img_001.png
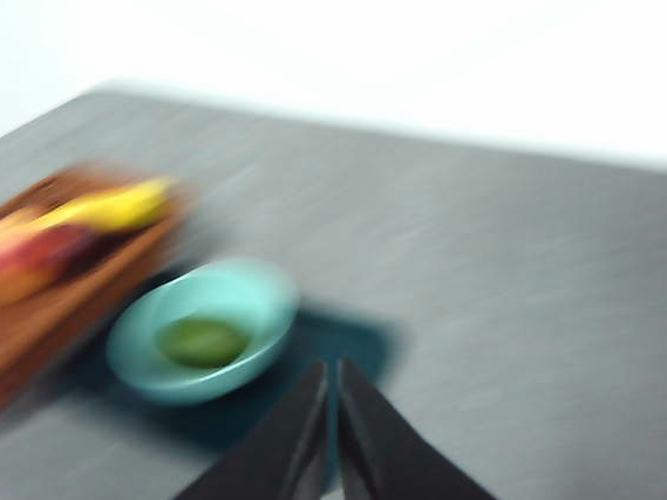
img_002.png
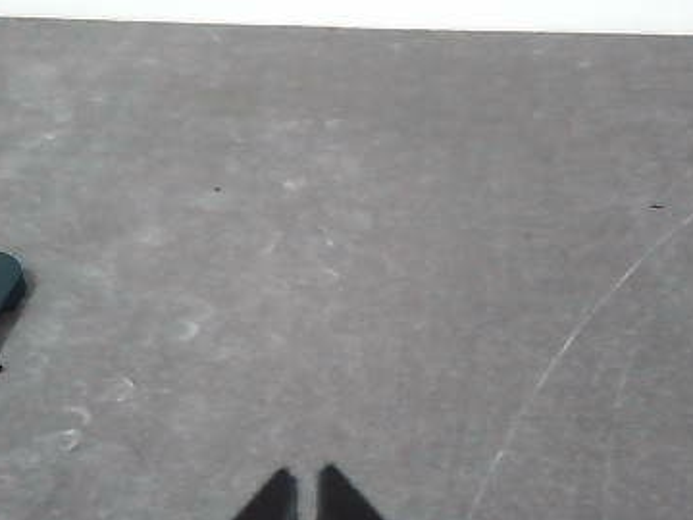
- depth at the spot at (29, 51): 24.6 in
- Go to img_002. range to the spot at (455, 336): 13.7 in
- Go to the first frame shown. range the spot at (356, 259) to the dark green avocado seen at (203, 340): 7.8 in
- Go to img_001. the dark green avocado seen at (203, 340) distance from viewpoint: 16.1 in
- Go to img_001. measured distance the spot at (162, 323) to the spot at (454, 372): 9.6 in
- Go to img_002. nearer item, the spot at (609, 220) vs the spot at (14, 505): the spot at (14, 505)
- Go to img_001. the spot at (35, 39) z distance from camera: 37.2 in
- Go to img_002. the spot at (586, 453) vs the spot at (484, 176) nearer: the spot at (586, 453)
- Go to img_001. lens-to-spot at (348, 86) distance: 29.3 in
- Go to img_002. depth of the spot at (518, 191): 18.0 in
